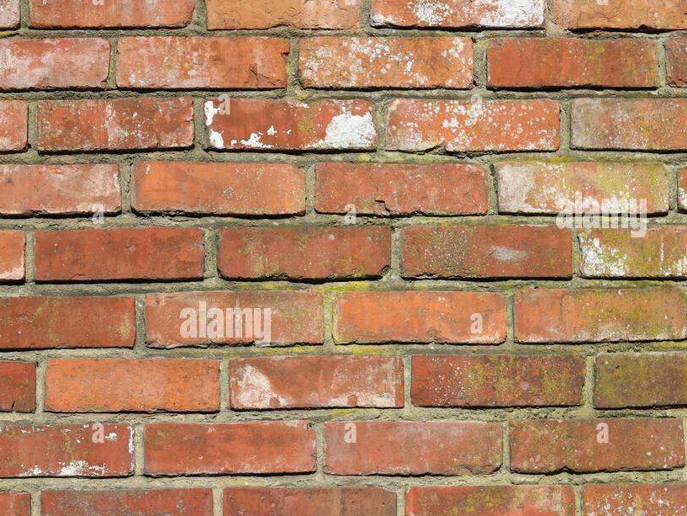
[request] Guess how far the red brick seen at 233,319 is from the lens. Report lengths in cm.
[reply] 145.4 centimetres
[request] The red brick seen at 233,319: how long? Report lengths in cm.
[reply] 21.3 centimetres
